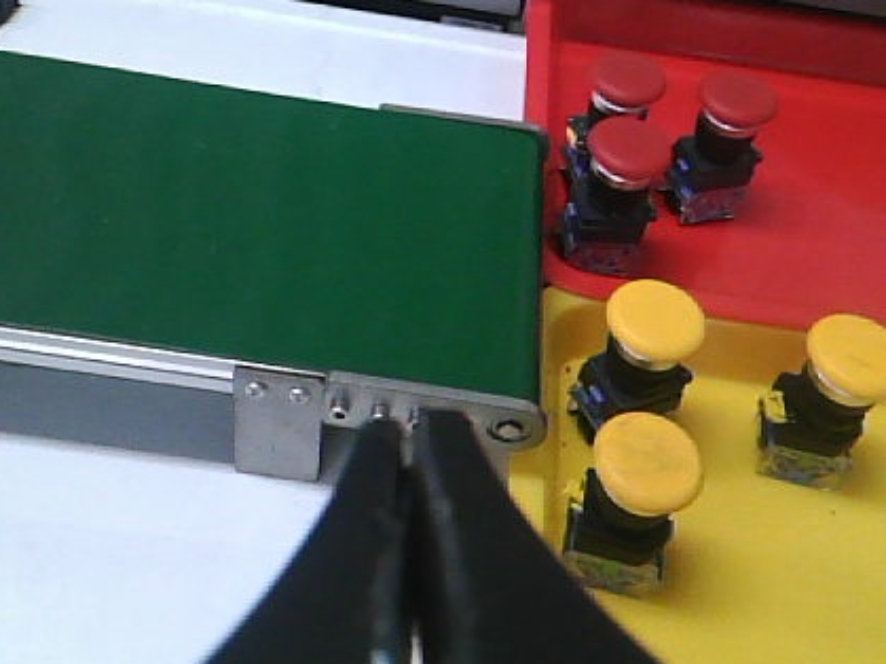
Prompt: Width across the round red button at pixel x=739, y=100, please. Reply in plain English.
Response: About 0.036m across.

Prompt: Tell me the distance from the camera to the round red button at pixel x=739, y=100. Reply in plain English.
Response: It's 0.493m away.

